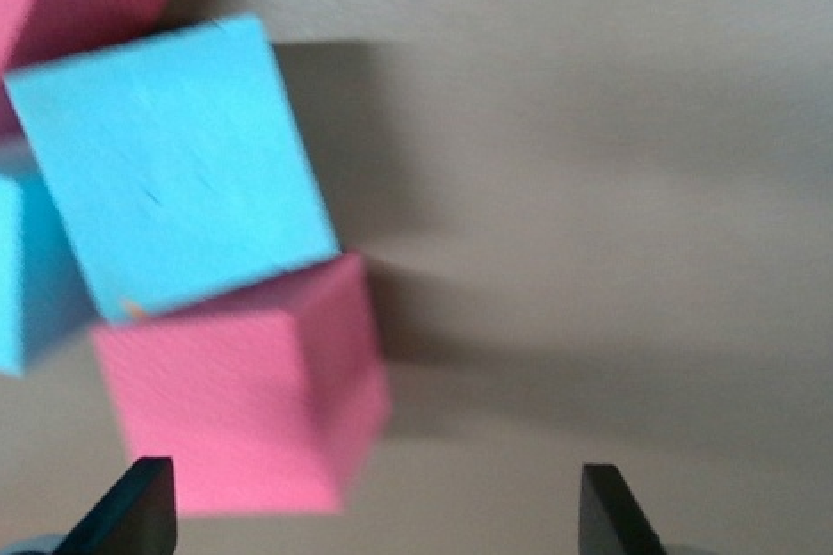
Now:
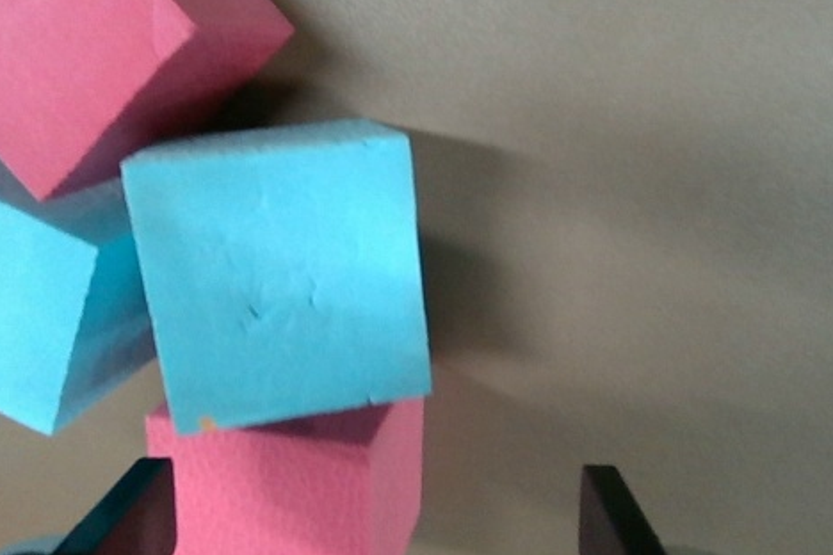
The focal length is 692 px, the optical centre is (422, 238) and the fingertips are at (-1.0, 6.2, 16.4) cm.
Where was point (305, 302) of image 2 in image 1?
[198, 182]
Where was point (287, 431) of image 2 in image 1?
[216, 315]
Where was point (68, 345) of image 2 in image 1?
[13, 281]
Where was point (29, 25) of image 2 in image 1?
out of view
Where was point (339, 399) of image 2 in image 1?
[246, 265]
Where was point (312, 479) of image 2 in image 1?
[250, 358]
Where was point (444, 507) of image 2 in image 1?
[407, 398]
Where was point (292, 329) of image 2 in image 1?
[191, 208]
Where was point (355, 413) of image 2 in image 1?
[271, 283]
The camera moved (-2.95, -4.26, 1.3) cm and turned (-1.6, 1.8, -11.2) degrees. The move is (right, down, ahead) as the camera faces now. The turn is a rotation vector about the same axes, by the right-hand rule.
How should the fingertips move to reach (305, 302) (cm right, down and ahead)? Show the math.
In image 1: (198, 182)
Lens distortion: small
Without the rotation = (198, 182) rotated by (1.6, -1.8, 11.2) degrees = (190, 117)
Parallax in y = 117 - 302 = -185 px
Pixels from centre = 117 - 238 = -121 px
Depth = (focal length * move down - pixels from centre * move ahead) / parallax = (692 * (-4.26) - (-121) * 1.3) / (-185) = (-2947.92 - (-157.3)) / (-185) = -2790.62 / (-185) = 15.1 cm
Right of the camera = (x - centre x) * depth / focal length = (305 - 422) * 15.1 / 692 = -2.6 cm
Down from the camera = (y - centre y) * depth / focal length = (302 - 238) * 15.1 / 692 = 1.4 cm
From the fingertips = (right, down, depth) - fingertips = (-2.6, 1.4, 15.1) - (-1.0, 6.2, 16.4) = (-1.6, -4.8, -1.3) cm
Would closing now pinch that exact spot? no
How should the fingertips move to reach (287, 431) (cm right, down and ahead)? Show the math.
In image 1: (216, 315)
Lens distortion: small
Without the rotation = (216, 315) rotated by (1.6, -1.8, 11.2) degrees = (183, 252)
Parallax in y = 252 - 431 = -179 px
Pixels from centre = 252 - 238 = 14 px
Depth = (focal length * move down - pixels from centre * move ahead) / parallax = (692 * (-4.26) - 14 * 1.3) / (-179) = (-2947.92 - 18.2) / (-179) = -2966.12 / (-179) = 16.6 cm
Right of the camera = (x - centre x) * depth / focal length = (287 - 422) * 16.6 / 692 = -3.2 cm
Down from the camera = (y - centre y) * depth / focal length = (431 - 238) * 16.6 / 692 = 4.6 cm
From the fingertips = (right, down, depth) - fingertips = (-3.2, 4.6, 16.6) - (-1.0, 6.2, 16.4) = (-2.2, -1.6, 0.2) cm
Would closing now pinch that exact spot? maybe
